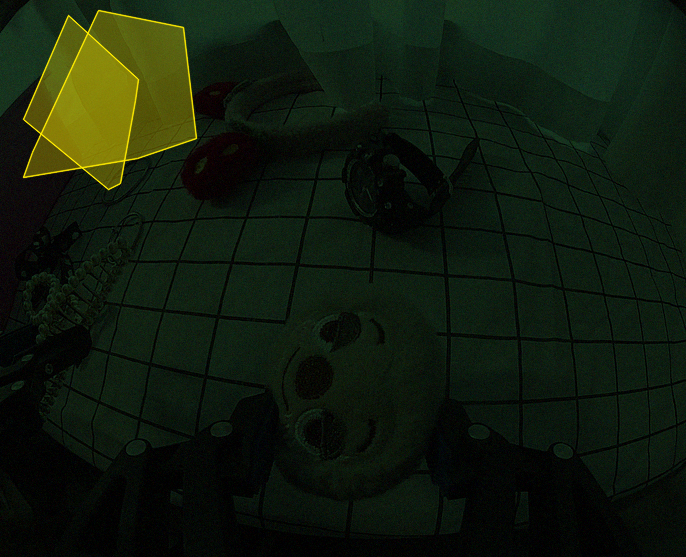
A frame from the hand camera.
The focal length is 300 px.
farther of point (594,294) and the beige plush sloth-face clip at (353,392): point (594,294)
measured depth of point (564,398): 13.7 centimetres
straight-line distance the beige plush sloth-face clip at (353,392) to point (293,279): 11.7 centimetres
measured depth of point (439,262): 18.6 centimetres
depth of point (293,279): 18.6 centimetres
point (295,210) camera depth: 21.3 centimetres
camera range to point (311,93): 29.6 centimetres
